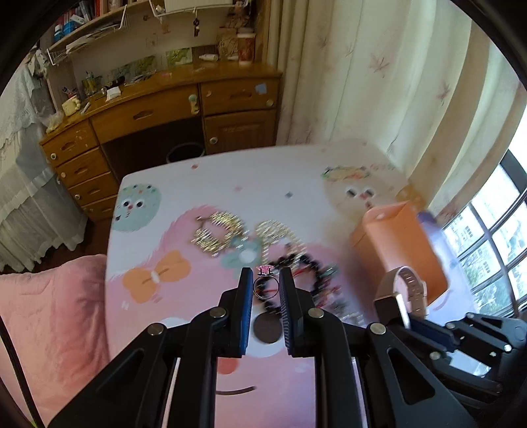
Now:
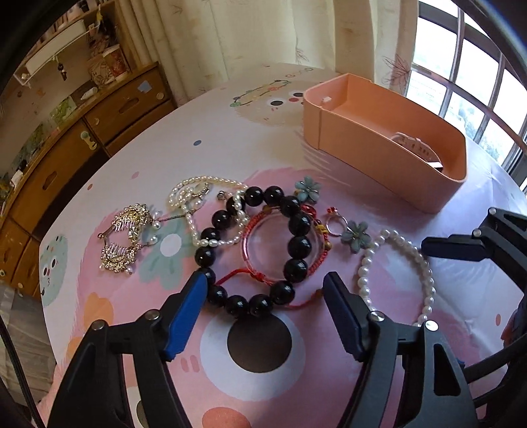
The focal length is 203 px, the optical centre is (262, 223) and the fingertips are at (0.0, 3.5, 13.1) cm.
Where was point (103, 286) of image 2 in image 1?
[189, 252]
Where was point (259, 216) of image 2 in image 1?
[302, 270]
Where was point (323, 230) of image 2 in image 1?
[327, 294]
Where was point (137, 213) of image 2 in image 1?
[234, 224]
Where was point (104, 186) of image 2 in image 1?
[208, 176]
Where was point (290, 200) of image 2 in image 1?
[321, 273]
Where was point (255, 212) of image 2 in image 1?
[302, 267]
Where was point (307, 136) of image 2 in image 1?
[353, 236]
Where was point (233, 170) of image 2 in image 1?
[301, 230]
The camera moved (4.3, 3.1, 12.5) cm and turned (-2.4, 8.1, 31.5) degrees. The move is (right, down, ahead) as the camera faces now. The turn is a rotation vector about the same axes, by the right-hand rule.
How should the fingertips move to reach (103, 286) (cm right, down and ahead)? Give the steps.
Same point in image 1: (189, 252)
Lens distortion: too large to triangulate
Depth by eye ≈ 14.3 cm
Right of the camera ≈ -15.2 cm
Down from the camera ≈ 6.1 cm
From the fingertips = (right, down, depth) - fingertips = (-15.2, 6.1, 14.3) - (0.0, 3.5, 13.1) = (-15.2, 2.6, 1.2) cm
If I closed now, would that point be between the fingertips? no
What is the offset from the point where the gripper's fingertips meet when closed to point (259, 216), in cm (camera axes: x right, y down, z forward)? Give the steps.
Same point in image 1: (302, 270)
Lens distortion: too large to triangulate
Depth by eye ≈ 15.1 cm
Right of the camera = (x - centre x) × depth / focal length = (259 - 262) × 15.1 / 203 = -0.2 cm
Down from the camera = (y - centre y) × depth / focal length = (216 - 223) × 15.1 / 203 = -0.5 cm
From the fingertips = (right, down, depth) - fingertips = (-0.2, -0.5, 15.1) - (0.0, 3.5, 13.1) = (-0.2, -4.0, 2.0) cm
If I closed now, would that point be between the fingertips? no
